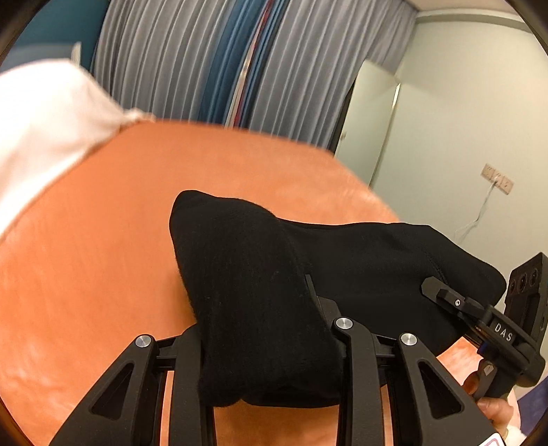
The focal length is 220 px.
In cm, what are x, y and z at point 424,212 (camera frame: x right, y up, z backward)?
(115.4, 9.1, -138.1)

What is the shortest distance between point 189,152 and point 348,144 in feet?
6.335

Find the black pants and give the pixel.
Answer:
(241,274)

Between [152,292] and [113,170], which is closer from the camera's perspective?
[152,292]

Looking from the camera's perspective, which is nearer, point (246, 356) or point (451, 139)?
point (246, 356)

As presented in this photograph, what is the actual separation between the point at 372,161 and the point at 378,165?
5.91 inches

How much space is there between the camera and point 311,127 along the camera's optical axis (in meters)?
1.795

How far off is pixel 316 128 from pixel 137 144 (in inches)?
60.40

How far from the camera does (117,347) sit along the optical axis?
0.601ft

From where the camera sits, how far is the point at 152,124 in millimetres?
1037

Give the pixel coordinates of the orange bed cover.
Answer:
[83, 257]

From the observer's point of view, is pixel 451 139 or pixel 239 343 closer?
pixel 239 343

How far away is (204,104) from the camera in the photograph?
1.560 m

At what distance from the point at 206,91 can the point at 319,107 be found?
3.192ft

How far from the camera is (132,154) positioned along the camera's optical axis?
63.3cm

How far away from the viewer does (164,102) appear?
1.488 meters

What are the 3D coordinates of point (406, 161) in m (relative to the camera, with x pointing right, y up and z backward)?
(1.175, 0.563, -1.626)

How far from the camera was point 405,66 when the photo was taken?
1510mm

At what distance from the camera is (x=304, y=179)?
2.664 feet
